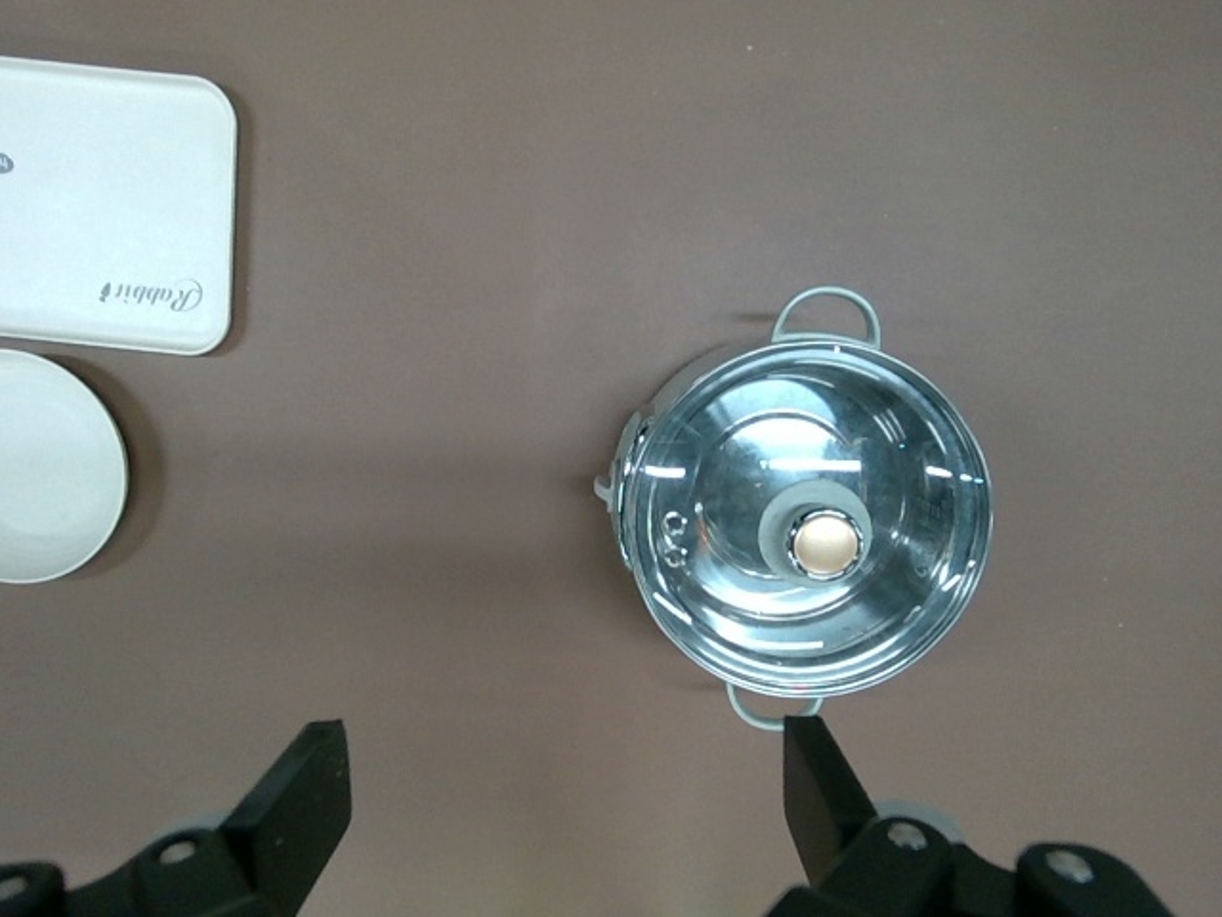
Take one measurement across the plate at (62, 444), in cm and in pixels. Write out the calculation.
True size: about 17.3 cm
Edges: (63, 369), (63, 574)
Apparent size = 574 - 369 = 205 px
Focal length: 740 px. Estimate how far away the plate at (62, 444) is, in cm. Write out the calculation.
Distance = focal length * true size / apparent size = 740 * 17.3 / 205 = 62.4 cm
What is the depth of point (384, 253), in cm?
60.1
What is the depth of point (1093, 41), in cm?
56.0
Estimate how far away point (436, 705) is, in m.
0.649
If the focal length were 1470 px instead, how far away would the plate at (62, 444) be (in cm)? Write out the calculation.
Distance = focal length * true size / apparent size = 1470 * 17.3 / 205 = 124.1 cm
